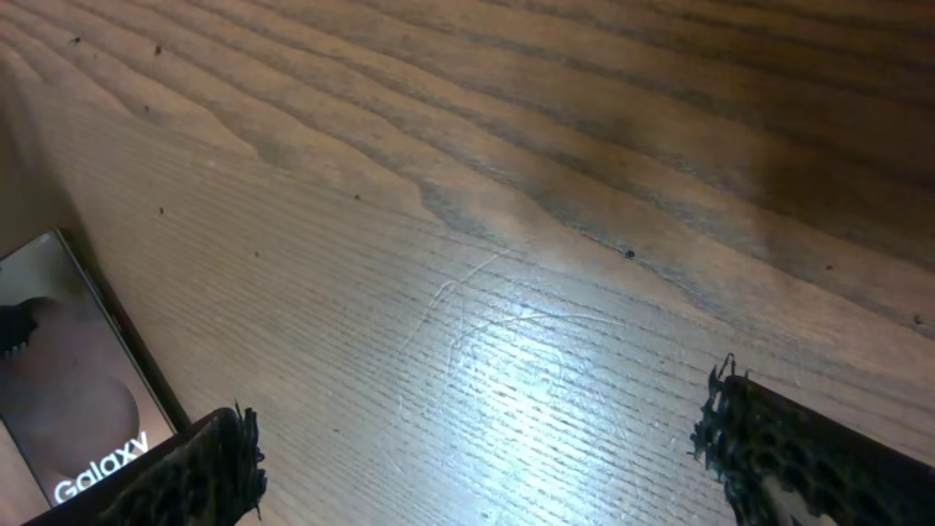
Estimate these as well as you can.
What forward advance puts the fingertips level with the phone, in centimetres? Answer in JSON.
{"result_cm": 12}

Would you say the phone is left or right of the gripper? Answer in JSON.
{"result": "left"}

